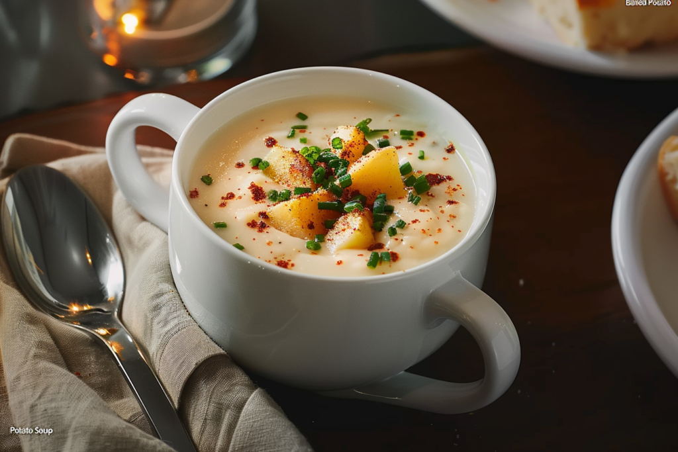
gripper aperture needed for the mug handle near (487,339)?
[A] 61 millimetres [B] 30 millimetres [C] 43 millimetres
C
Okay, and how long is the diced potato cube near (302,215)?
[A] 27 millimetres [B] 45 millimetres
A
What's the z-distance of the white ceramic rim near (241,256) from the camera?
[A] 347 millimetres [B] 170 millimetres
A
